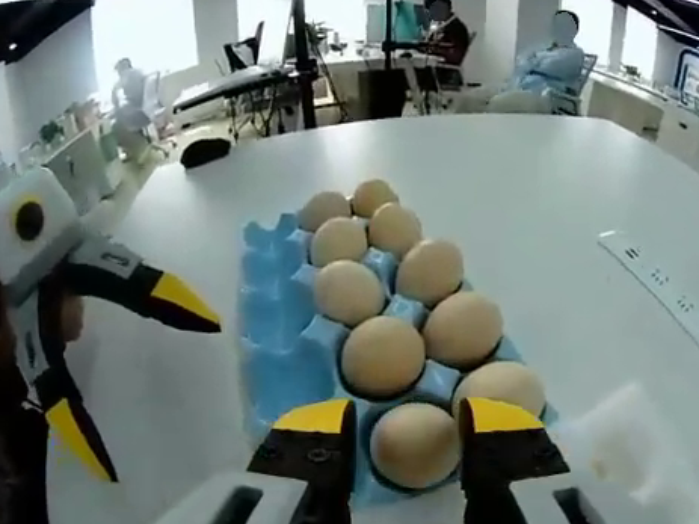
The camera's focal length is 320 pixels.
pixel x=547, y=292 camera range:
22.3 centimetres
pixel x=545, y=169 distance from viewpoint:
39.1 centimetres
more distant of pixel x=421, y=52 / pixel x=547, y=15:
pixel x=547, y=15
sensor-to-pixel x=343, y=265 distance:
18.5 centimetres
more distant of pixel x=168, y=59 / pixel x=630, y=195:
pixel x=168, y=59
